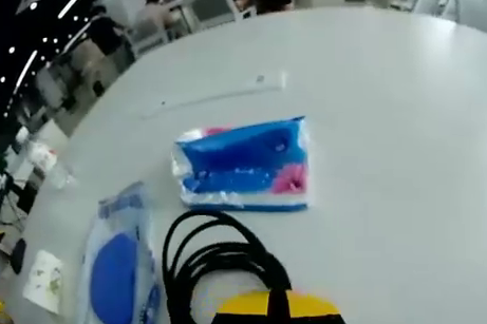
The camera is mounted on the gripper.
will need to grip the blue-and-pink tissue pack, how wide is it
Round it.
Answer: 7 centimetres
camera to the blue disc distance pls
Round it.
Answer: 17 centimetres
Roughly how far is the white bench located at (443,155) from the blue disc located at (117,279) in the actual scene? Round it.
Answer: 36 centimetres
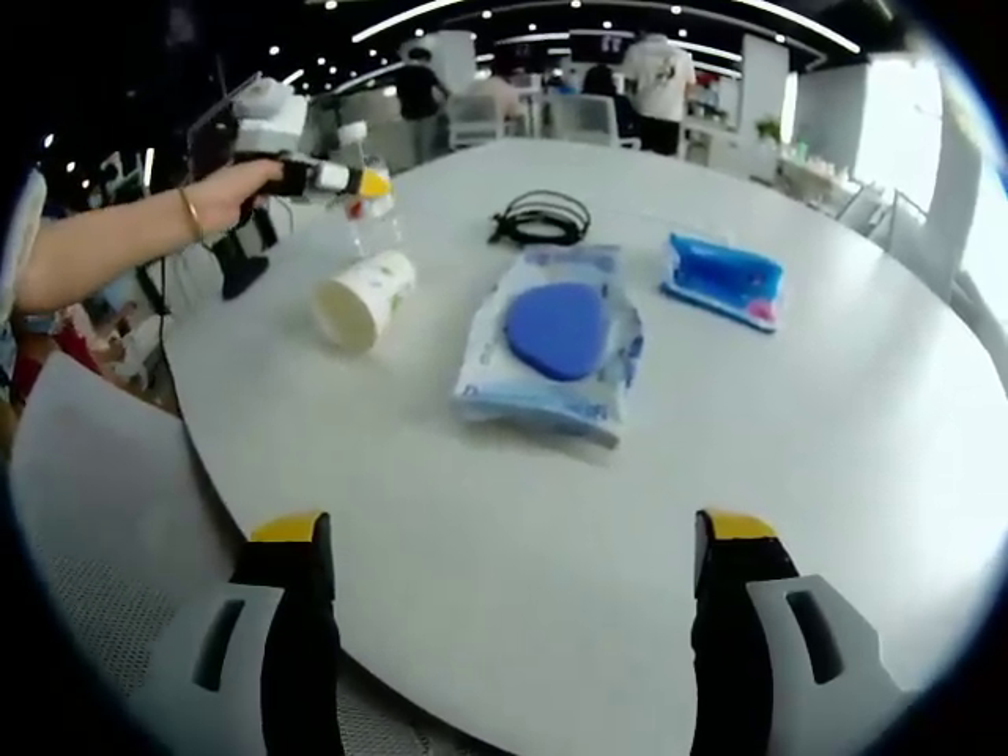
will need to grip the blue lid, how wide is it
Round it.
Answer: 8 centimetres
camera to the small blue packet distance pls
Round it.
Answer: 28 centimetres
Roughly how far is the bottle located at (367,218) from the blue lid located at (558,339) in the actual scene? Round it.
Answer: 26 centimetres
